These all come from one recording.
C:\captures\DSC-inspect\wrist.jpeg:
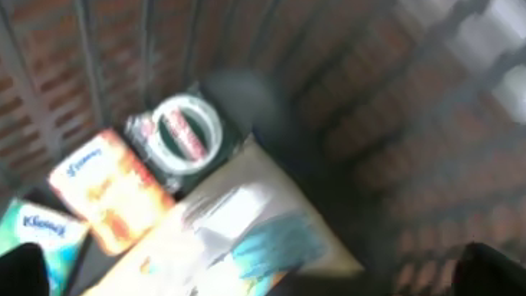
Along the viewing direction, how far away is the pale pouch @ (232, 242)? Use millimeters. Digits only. 344
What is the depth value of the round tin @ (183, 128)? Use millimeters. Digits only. 370
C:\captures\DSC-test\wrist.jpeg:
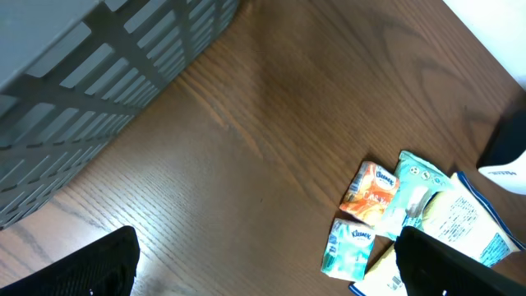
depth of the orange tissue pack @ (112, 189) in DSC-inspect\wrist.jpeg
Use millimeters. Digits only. 331
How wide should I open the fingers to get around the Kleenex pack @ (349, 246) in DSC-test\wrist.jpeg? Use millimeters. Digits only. 55
